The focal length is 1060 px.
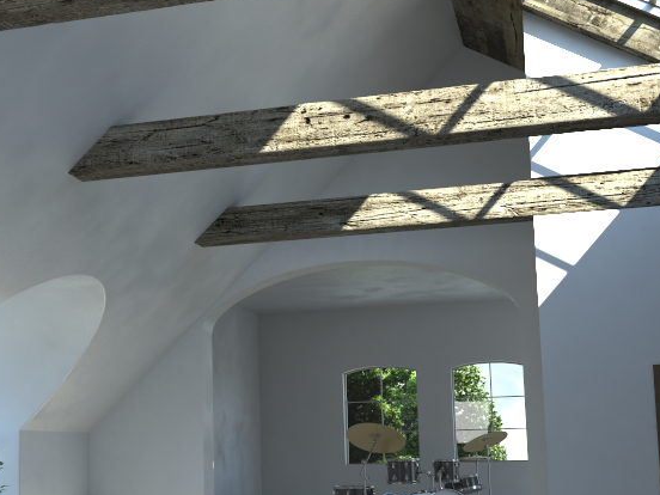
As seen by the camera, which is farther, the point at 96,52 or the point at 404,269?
the point at 404,269

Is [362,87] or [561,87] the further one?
[362,87]

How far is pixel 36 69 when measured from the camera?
481 cm

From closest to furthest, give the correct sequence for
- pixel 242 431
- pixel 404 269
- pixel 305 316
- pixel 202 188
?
pixel 202 188
pixel 404 269
pixel 242 431
pixel 305 316

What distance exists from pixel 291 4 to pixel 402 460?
6.10 m

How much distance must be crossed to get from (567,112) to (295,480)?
366 inches

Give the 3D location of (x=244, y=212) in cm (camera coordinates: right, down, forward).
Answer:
(-60, -25, 749)

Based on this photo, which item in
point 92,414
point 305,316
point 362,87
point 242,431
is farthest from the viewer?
point 305,316

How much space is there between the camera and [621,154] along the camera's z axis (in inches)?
274

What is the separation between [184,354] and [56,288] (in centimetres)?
193

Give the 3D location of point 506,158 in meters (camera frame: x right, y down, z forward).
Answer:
(1.37, -0.69, 8.42)

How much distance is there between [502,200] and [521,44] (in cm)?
147

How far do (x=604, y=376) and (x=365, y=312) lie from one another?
710cm

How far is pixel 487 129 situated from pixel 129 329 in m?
3.65

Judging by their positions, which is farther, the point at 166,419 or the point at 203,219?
the point at 166,419

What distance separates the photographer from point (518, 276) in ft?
27.0

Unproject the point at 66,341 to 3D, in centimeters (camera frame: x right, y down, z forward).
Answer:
(-188, 67, 746)

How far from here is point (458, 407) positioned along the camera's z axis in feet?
43.8

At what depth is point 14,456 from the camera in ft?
25.0

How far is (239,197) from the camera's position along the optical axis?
24.8ft

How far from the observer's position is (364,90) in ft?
25.6

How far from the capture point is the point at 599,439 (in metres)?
6.67

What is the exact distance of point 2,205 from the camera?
5.38m
